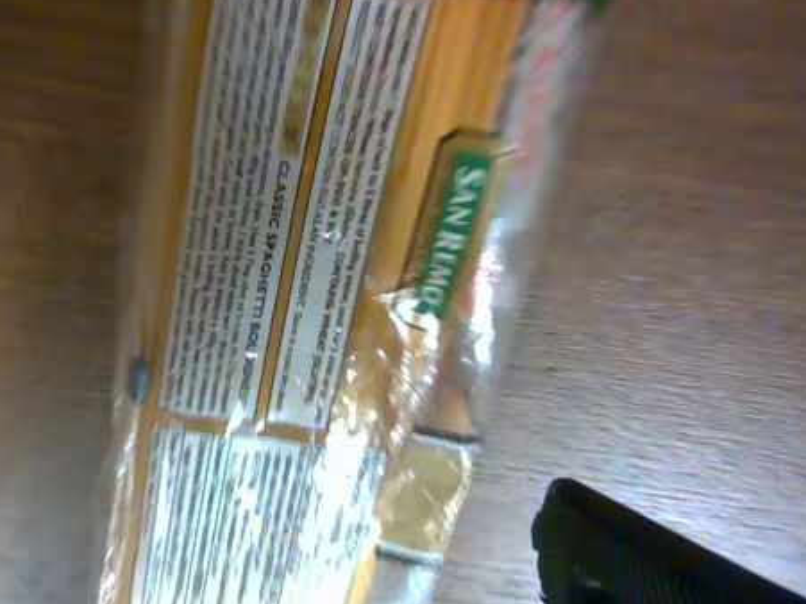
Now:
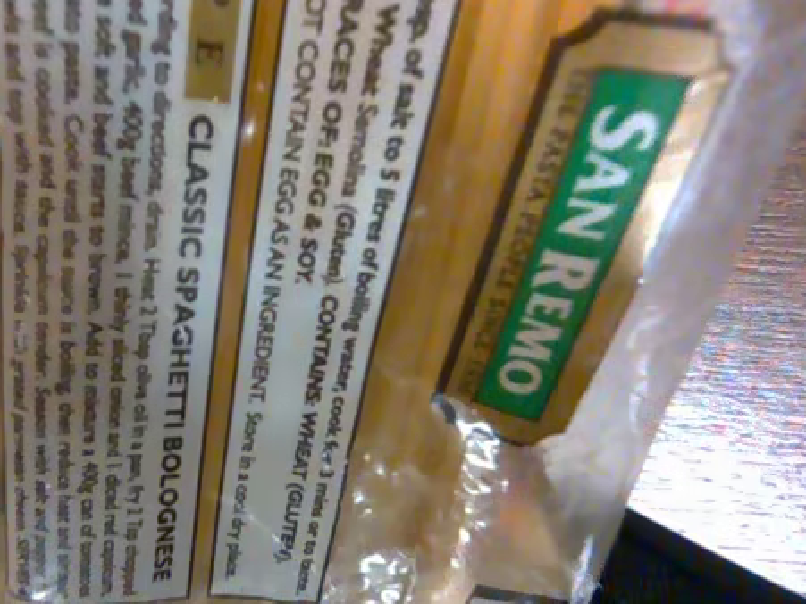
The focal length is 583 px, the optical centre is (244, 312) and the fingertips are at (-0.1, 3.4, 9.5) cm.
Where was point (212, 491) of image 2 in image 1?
[273, 356]
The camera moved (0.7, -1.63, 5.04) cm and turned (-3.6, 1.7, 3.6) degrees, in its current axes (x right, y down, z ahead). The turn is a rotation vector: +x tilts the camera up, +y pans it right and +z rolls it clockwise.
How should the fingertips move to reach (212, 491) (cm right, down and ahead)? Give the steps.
Same point in image 1: (273, 356)
Lens distortion: small
Corrected for the turn = (273, 356) rotated by (3.6, -1.7, -3.6) degrees = (257, 318)
Shift in y = 318 − 491 = -173 px
Pixels from centre = 318 − 312 = 6 px
Depth = (focal length × move down − pixels from centre × move ahead) ÷ shift = (583 × (-1.63) − 6 × 5.04) ÷ (-173) = (-950.29 − 30.24) ÷ (-173) = -980.53 ÷ (-173) = 5.7 cm
Right of the camera = (x − centre x) × depth ÷ focal length = (212 − 244) × 5.7 ÷ 583 = -0.3 cm
Down from the camera = (y − centre y) × depth ÷ focal length = (491 − 312) × 5.7 ÷ 583 = 1.8 cm
From the fingertips = (right, down, depth) − fingertips = (-0.3, 1.8, 5.7) − (-0.1, 3.4, 9.5) = (-0.2, -1.6, -3.8) cm
Between the fingers? no
